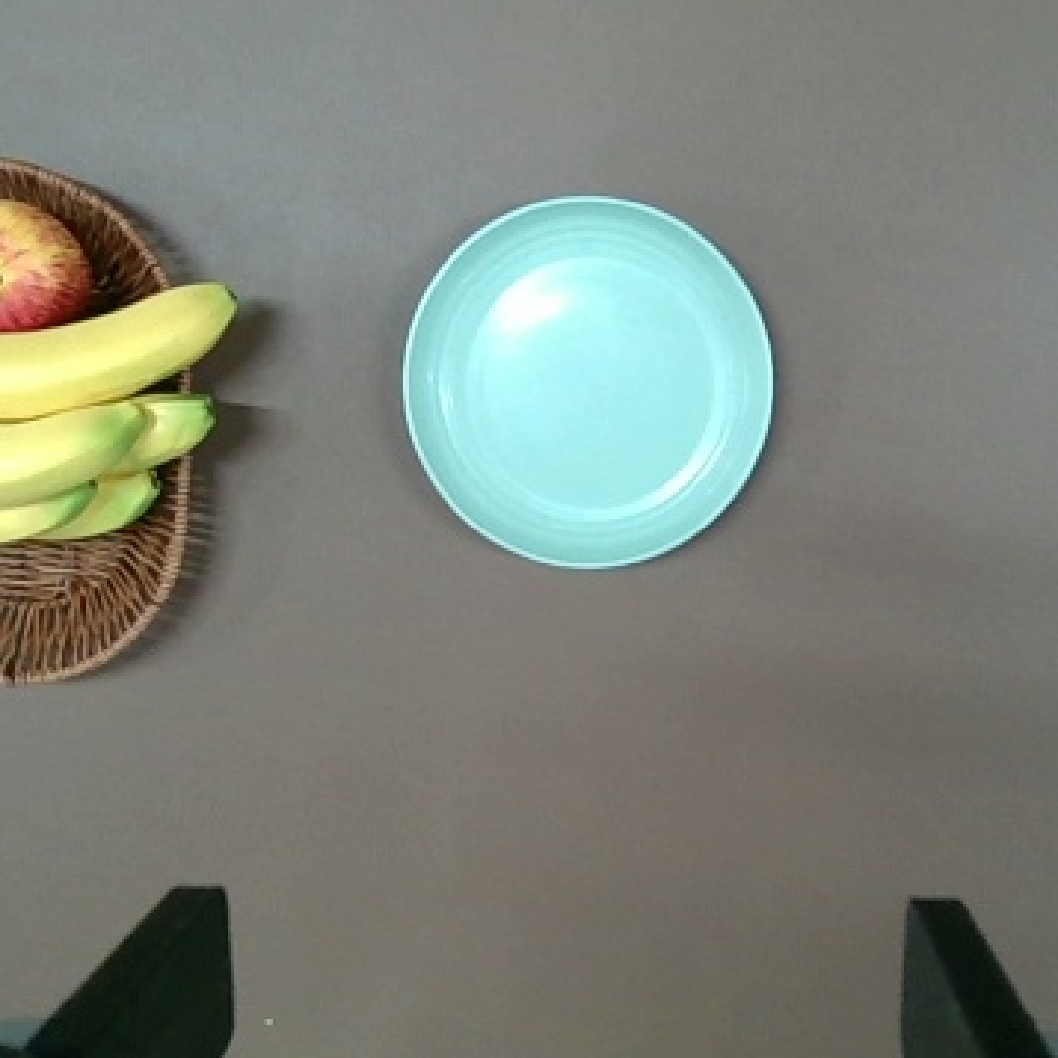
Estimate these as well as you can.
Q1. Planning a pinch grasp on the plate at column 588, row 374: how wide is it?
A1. approx. 199 millimetres

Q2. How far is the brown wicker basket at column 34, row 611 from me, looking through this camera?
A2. approx. 653 millimetres

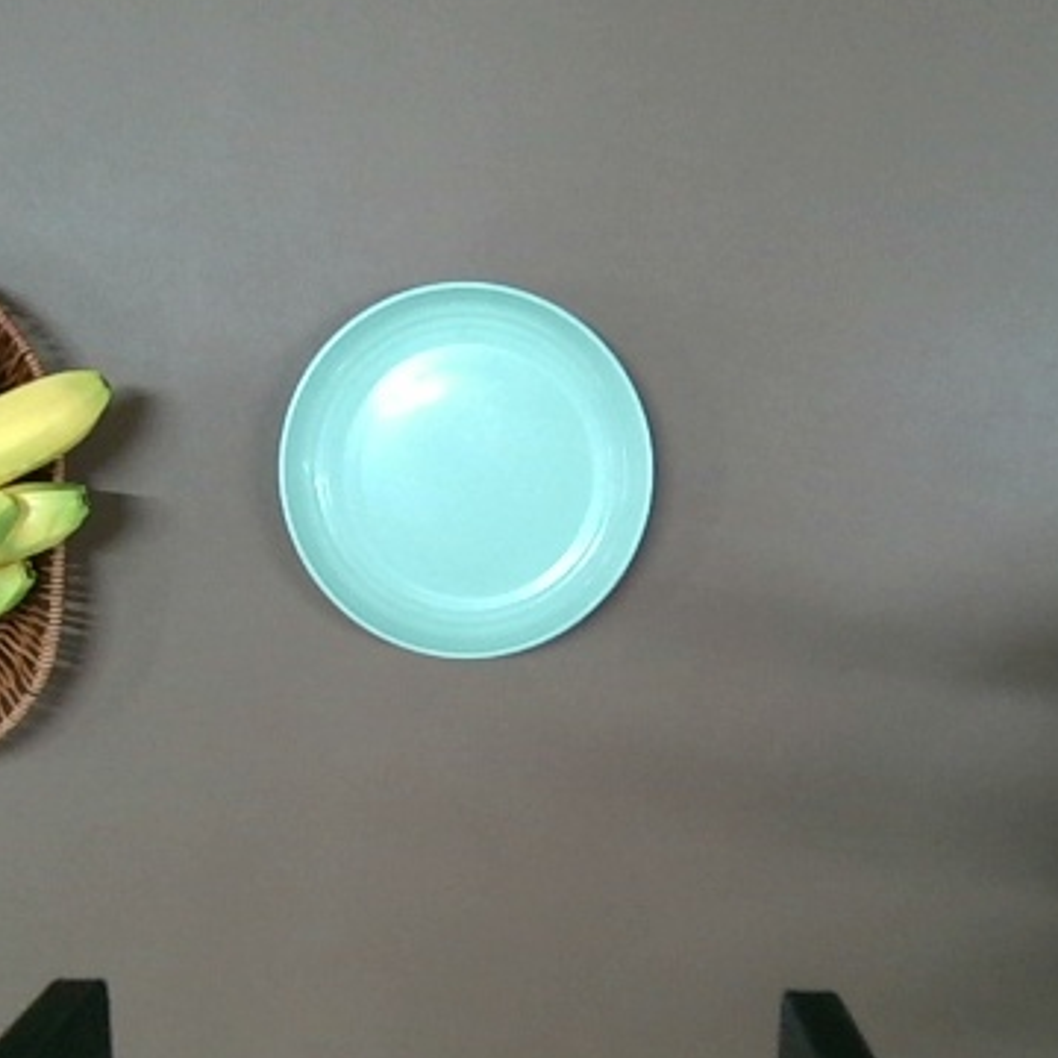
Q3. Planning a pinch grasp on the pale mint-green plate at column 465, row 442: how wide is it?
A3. approx. 199 millimetres

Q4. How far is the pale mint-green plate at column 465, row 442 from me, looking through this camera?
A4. approx. 625 millimetres

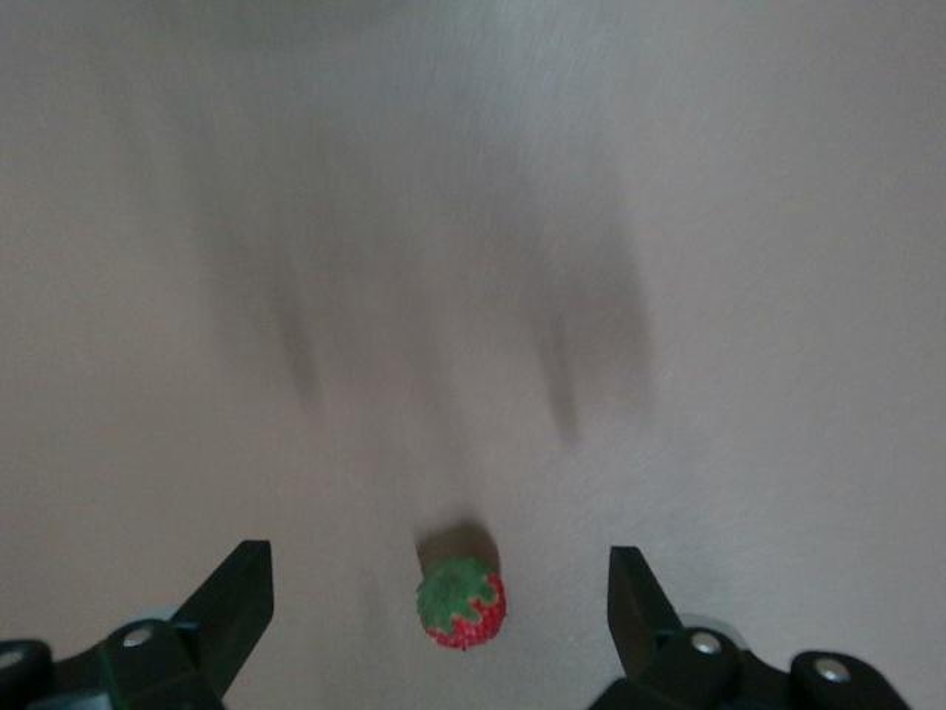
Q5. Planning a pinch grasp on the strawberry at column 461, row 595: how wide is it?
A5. approx. 33 millimetres

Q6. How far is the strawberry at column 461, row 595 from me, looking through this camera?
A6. approx. 205 millimetres

